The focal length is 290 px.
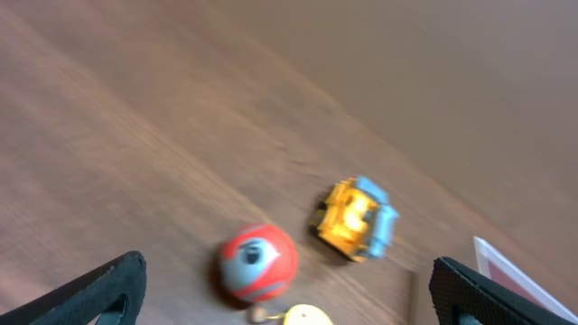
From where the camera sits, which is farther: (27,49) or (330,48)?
(330,48)

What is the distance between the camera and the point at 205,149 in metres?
0.325

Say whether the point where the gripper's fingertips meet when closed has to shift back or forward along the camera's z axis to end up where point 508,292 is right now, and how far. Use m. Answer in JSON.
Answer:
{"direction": "back", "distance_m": 0.026}

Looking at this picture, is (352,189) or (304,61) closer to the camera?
(352,189)

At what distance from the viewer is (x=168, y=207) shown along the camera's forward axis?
25.5cm

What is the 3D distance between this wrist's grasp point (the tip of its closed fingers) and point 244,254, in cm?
12.1

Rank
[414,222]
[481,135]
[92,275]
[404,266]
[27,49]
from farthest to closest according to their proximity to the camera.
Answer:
[481,135], [414,222], [404,266], [27,49], [92,275]

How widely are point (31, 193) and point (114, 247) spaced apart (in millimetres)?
69

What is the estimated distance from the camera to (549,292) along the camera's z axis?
0.537 metres

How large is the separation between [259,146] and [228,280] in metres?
0.198

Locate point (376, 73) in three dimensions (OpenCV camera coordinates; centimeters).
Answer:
(16.1, -16.9, 55.2)

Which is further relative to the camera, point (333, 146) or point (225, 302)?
point (333, 146)

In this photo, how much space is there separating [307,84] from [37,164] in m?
0.460

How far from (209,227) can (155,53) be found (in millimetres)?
266

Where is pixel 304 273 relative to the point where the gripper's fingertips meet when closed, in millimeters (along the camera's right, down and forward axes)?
(15, 73, 190)

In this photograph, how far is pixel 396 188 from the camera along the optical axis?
1.625 feet

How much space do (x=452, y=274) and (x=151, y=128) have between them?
0.983ft

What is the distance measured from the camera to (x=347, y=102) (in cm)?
59.9

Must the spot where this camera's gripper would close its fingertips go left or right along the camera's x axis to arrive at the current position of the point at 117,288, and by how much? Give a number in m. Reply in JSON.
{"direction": "left", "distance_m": 0.047}

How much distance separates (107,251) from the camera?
208 millimetres

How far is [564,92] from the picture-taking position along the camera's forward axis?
1.532 feet

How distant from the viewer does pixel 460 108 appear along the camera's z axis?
531mm

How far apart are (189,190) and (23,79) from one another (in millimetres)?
178

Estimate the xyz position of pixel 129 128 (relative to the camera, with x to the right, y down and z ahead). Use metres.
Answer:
(-0.160, -0.034, 0.289)

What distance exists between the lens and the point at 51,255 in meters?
0.189

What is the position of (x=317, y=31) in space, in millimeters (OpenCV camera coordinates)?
(50, -249, 552)

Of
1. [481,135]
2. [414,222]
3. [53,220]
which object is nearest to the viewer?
[53,220]
